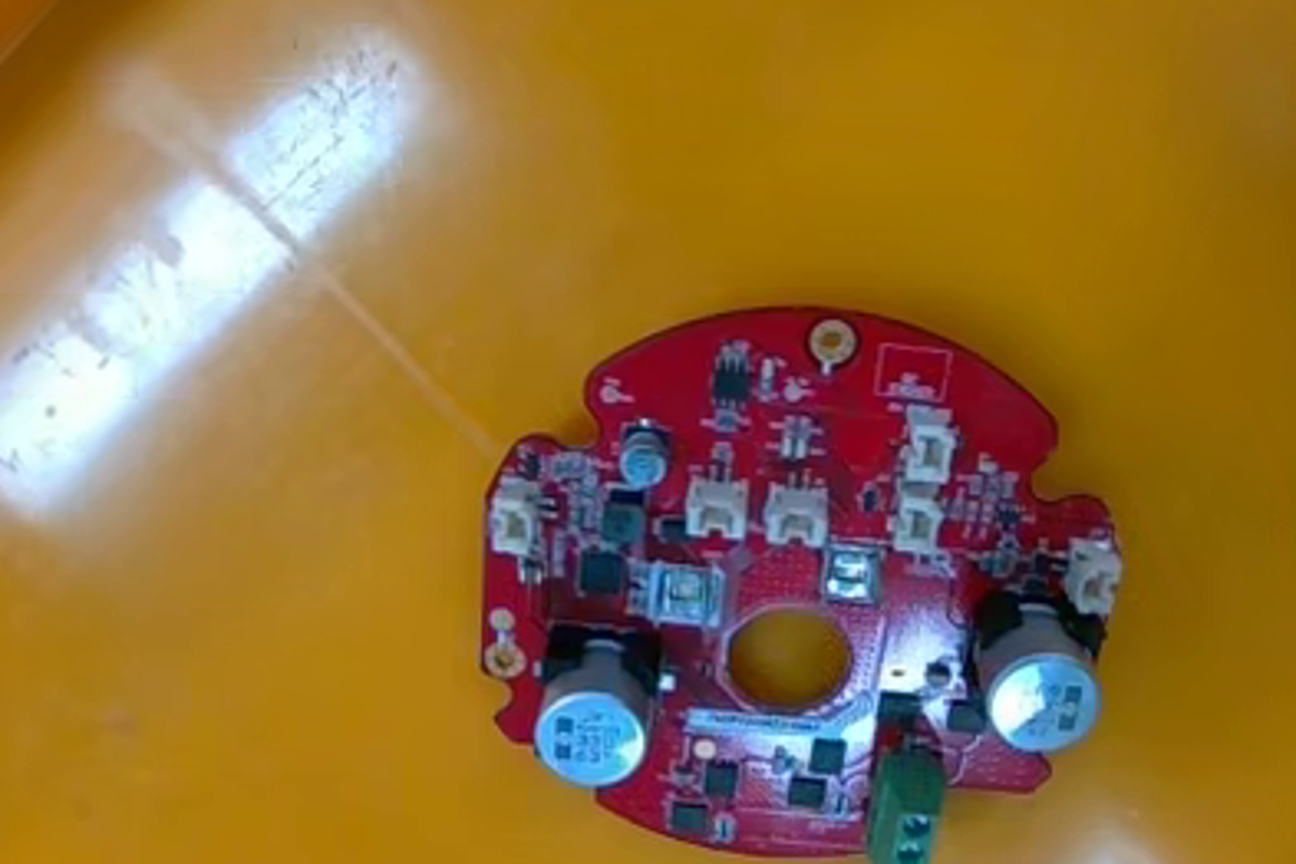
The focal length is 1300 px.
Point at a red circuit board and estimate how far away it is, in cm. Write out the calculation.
Location: (779, 407)
Endpoints: (489, 497), (969, 630)
Apparent size = sqrt((969 - 489)^2 + (630 - 497)^2) = 498 px
True size ≈ 7.2 cm
Distance from the camera = focal length * true size / apparent size = 1300 * 7.2 / 498 = 18.8 cm
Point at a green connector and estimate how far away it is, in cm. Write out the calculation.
Location: (905, 802)
Endpoints: (868, 812), (936, 826)
Apparent size = sqrt((936 - 868)^2 + (826 - 812)^2) = 69 px
True size ≈ 1.1 cm
Distance from the camera = focal length * true size / apparent size = 1300 * 1.1 / 69 = 20.7 cm
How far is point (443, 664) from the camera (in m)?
0.203
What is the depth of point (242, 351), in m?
0.190
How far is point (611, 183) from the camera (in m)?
0.184
